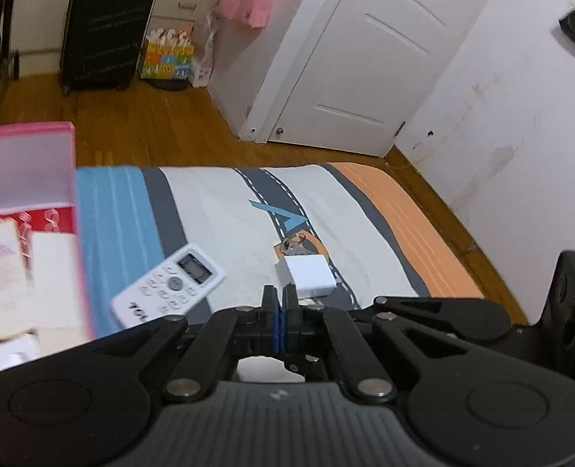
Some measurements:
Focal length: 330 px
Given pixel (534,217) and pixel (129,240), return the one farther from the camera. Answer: Pixel (534,217).
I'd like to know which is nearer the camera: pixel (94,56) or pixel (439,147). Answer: Pixel (94,56).
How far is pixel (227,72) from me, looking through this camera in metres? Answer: Approximately 1.40 m.
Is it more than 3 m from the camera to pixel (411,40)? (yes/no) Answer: No.
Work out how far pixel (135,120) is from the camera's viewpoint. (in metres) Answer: Approximately 1.17 m.
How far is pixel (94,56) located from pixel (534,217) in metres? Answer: Approximately 2.13 m.
